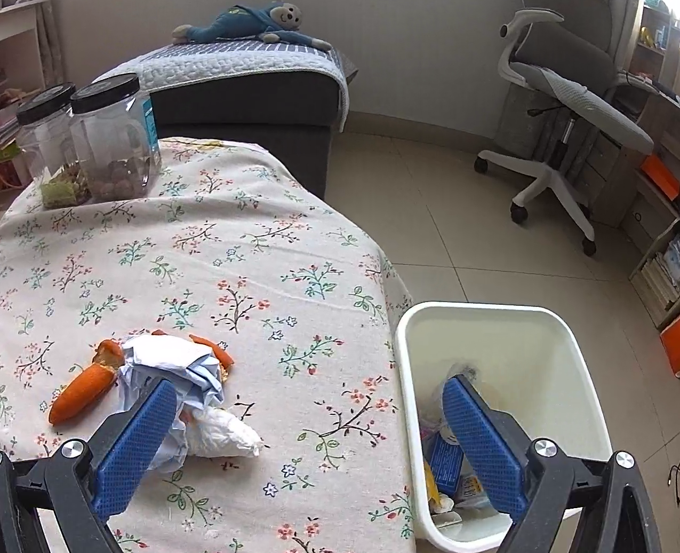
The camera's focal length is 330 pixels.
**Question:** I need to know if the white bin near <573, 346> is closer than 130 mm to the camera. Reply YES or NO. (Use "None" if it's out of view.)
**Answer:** NO

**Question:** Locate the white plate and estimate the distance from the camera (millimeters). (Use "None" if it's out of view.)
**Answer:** None

